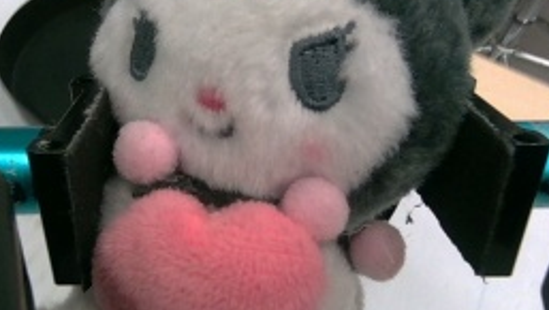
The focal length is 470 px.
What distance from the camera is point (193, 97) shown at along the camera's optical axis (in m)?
0.079

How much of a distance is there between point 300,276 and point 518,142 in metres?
0.043

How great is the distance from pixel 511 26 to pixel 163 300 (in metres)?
1.208

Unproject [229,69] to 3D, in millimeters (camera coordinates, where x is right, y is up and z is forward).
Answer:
(-8, 14, 76)

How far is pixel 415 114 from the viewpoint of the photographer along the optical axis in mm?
81

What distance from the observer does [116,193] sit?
0.084 metres

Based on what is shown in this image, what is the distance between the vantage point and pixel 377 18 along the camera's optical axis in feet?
0.253

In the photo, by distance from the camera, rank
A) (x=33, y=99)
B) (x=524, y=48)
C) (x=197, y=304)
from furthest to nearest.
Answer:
(x=524, y=48), (x=33, y=99), (x=197, y=304)

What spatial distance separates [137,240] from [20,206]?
0.026m

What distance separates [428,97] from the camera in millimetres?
81

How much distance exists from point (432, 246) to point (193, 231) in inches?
9.76

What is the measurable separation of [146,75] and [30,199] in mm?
30

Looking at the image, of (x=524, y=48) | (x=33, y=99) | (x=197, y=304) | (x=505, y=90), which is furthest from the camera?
(x=524, y=48)

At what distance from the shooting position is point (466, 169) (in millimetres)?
91

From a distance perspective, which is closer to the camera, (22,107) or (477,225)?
(477,225)

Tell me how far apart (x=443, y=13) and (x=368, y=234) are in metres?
0.041

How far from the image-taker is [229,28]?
0.254ft

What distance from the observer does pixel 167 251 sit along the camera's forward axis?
69 millimetres

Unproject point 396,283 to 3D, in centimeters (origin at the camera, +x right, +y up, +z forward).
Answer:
(6.8, -7.2, 27.7)

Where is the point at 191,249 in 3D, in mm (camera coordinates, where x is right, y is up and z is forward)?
(-12, -14, 69)

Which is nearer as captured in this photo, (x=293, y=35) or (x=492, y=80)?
(x=293, y=35)

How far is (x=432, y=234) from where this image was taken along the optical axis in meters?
0.296
